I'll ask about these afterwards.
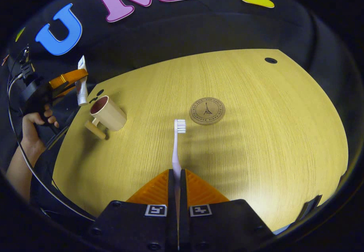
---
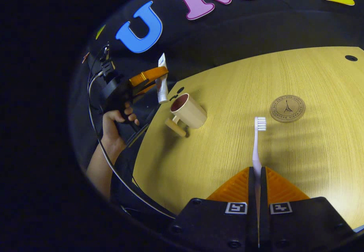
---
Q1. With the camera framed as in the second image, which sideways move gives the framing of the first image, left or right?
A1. right

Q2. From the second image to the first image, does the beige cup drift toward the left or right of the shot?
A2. left

